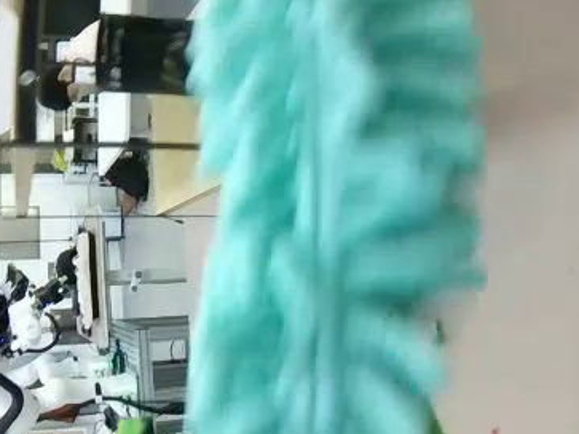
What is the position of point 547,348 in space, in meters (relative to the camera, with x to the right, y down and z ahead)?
(0.188, 0.092, 0.380)

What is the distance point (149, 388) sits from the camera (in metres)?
2.219

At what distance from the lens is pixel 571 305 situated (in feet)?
1.191

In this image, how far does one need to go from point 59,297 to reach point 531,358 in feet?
8.144

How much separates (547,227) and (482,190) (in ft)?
0.234

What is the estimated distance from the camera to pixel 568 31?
35.7cm

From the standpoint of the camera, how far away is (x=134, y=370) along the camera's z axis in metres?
2.325

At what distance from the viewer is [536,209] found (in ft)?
1.288

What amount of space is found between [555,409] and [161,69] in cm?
45.1

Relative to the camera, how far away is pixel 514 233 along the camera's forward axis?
0.413 meters

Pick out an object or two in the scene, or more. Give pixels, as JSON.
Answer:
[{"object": "duster", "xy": [330, 177]}]

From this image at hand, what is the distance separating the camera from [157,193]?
716 mm

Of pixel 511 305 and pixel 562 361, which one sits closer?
pixel 562 361

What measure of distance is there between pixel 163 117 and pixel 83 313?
6.248 feet

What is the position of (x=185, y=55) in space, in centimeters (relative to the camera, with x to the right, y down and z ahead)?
(-9.8, -15.6, 53.0)

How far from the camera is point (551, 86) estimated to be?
37.6cm

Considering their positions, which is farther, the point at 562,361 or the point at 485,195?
the point at 485,195

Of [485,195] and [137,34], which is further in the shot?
[137,34]
